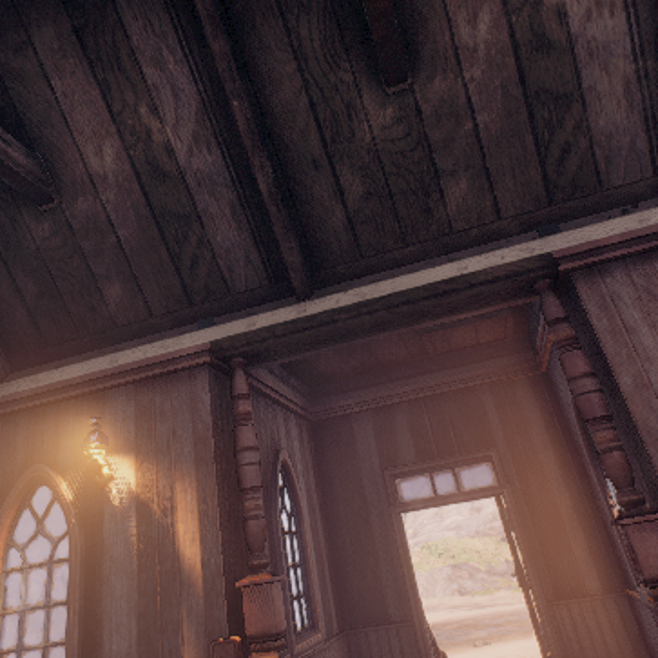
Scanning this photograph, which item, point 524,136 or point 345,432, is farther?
point 345,432

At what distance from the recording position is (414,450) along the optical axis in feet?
31.6

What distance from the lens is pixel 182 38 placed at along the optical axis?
207 inches

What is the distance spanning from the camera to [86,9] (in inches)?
203

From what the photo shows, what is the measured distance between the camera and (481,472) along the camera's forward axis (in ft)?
143

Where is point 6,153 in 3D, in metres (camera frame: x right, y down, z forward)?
(-3.26, -1.77, 5.40)

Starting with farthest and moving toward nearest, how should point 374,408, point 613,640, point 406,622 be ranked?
point 374,408 → point 406,622 → point 613,640

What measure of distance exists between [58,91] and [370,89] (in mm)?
3245

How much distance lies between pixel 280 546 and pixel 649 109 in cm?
606

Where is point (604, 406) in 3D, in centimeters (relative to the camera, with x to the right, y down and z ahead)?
(236, 62, 544)

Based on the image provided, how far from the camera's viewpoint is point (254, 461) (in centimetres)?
610

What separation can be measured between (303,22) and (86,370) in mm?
4553

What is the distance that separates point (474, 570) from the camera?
109 feet

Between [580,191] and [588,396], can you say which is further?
[580,191]

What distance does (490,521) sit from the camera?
39.0 metres

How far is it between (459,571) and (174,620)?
3023 cm

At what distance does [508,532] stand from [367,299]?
15.8 feet

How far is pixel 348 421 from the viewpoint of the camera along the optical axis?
1000 centimetres

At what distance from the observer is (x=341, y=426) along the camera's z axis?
32.8ft

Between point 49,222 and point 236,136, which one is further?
point 49,222

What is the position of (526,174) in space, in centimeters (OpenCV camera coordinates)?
(195, -157, 577)

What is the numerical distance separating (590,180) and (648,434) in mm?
2368

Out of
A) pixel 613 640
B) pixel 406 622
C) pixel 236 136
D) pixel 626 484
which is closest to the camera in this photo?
pixel 626 484
